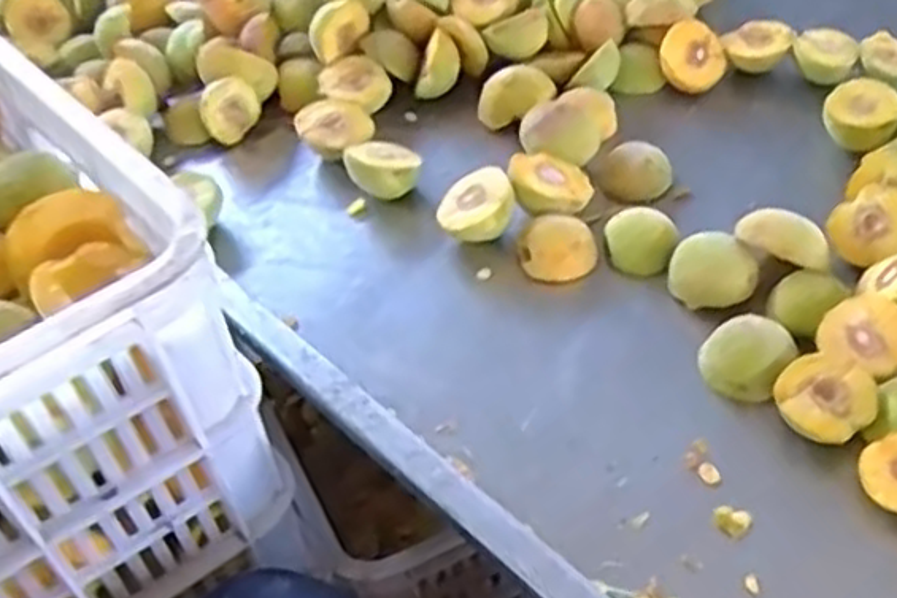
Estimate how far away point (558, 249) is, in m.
0.664
